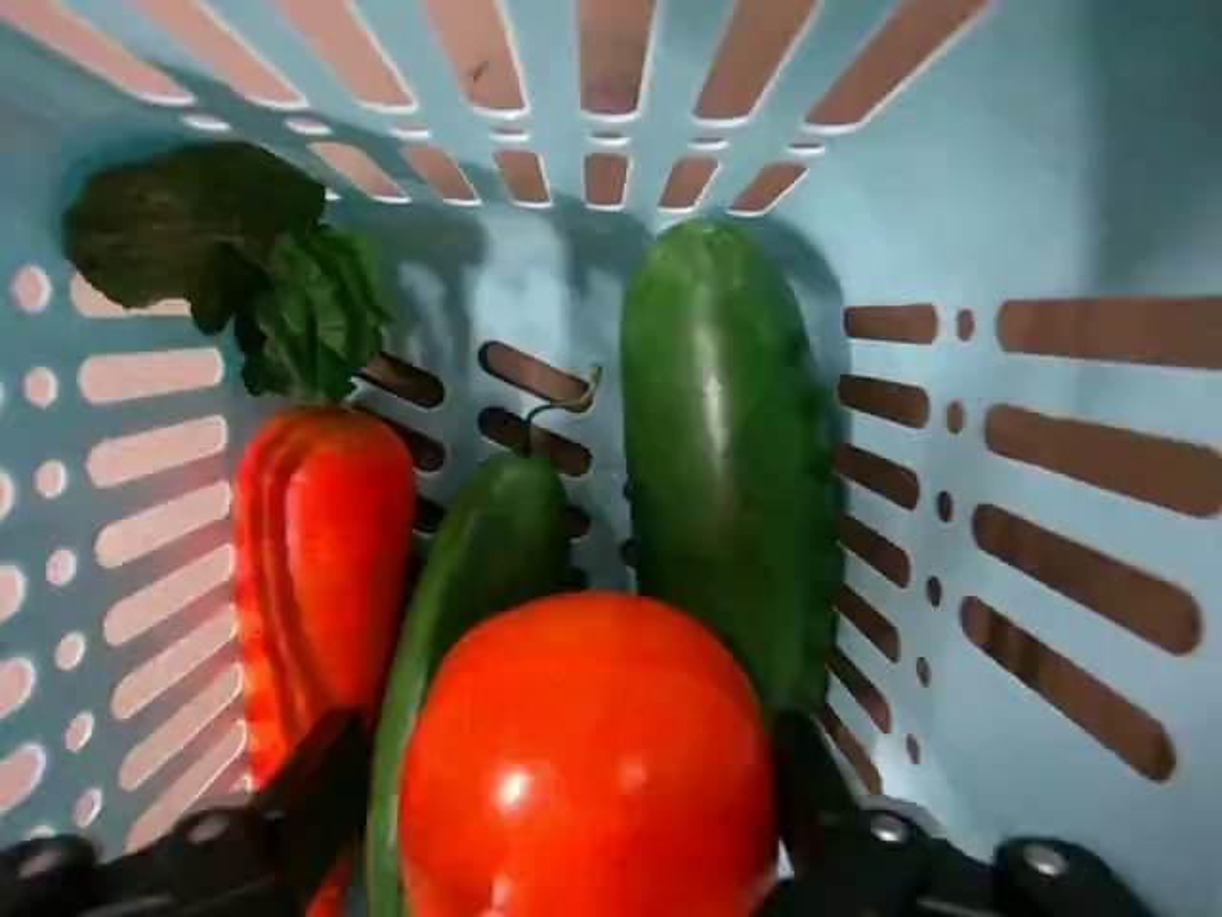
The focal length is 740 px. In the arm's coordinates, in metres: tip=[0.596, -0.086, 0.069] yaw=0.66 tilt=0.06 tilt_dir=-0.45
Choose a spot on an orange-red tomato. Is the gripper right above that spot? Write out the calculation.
Orange-red tomato: pixel (587, 772)
Going straight down, the gripper lands at: (572, 720)
Error right in the picture ≈ 0.003 m
Error up in the picture ≈ 0.013 m (as if seen from straight overhead; perspective puts the point's pixel below the landing spot)
Picture right, in the arm's axes = (cos(yaw), sin(yaw)) = (cos(0.66), sin(0.66)) = (0.790, 0.613)
Picture up, in the arm's axes = (-sin(yaw), cos(yaw)) = (-0.613, 0.790)
Move = error right · picture right + error up · picture up = 0.003 · (0.790, 0.613) + 0.013 · (-0.613, 0.790) = (-0.006, 0.012) m
Target = tip + move = (0.596, -0.086) + (-0.006, 0.012) = (0.590, -0.074) m
Length of the move = √((-0.006)² + 0.012²) = 0.013 m
Lined up (within 0.02 m)? 0.013 < 0.02, so yes
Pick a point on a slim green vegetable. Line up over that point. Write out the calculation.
Slim green vegetable: pixel (499, 554)
Going straight down, the gripper lands at: (572, 720)
Error right in the picture ≈ -0.017 m
Error up in the picture ≈ 0.028 m
Picture right, in the arm's axes = (cos(yaw), sin(yaw)) = (cos(0.66), sin(0.66)) = (0.790, 0.613)
Picture up, in the arm's axes = (-sin(yaw), cos(yaw)) = (-0.613, 0.790)
Move = error right · picture right + error up · picture up = -0.017 · (0.790, 0.613) + 0.028 · (-0.613, 0.790) = (-0.031, 0.012) m
Target = tip + move = (0.596, -0.086) + (-0.031, 0.012) = (0.565, -0.074) m
Length of the move = √((-0.031)² + 0.012²) = 0.033 m
Already lined up (within 0.02 m)? 0.033 ≥ 0.02, so no
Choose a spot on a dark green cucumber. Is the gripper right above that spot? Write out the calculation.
Dark green cucumber: pixel (728, 411)
Going straight down, the gripper lands at: (572, 720)
Error right in the picture ≈ 0.036 m
Error up in the picture ≈ 0.063 m
Picture right, in the arm's axes = (cos(yaw), sin(yaw)) = (cos(0.66), sin(0.66)) = (0.790, 0.613)
Picture up, in the arm's axes = (-sin(yaw), cos(yaw)) = (-0.613, 0.790)
Move = error right · picture right + error up · picture up = 0.036 · (0.790, 0.613) + 0.063 · (-0.613, 0.790) = (-0.010, 0.072) m
Target = tip + move = (0.596, -0.086) + (-0.010, 0.072) = (0.586, -0.014) m
Length of the move = √((-0.010)² + 0.072²) = 0.073 m
Lined up (within 0.02 m)? 0.073 ≥ 0.02, so no
